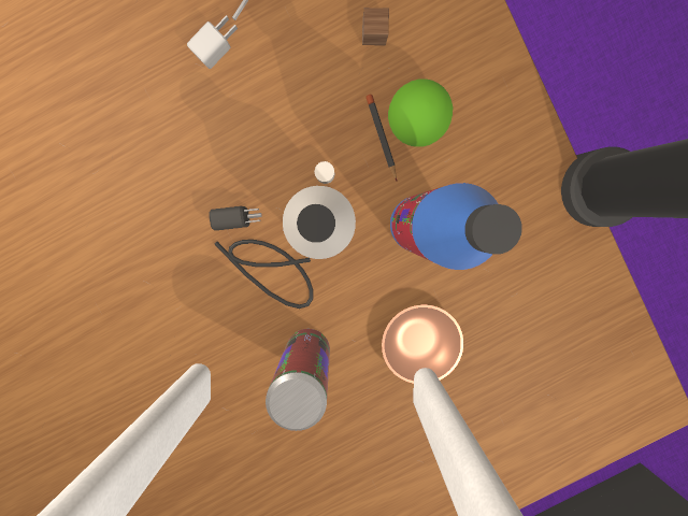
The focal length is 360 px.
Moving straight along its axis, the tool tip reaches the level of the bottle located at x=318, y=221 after 5.8 in.
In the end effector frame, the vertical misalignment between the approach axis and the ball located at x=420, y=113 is 6.7 in up.
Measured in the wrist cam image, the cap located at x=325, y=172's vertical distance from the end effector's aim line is 4.6 in up.
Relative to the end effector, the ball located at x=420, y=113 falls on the right.
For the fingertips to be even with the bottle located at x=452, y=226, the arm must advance 4.4 in.
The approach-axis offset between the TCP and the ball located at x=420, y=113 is 8.9 in.
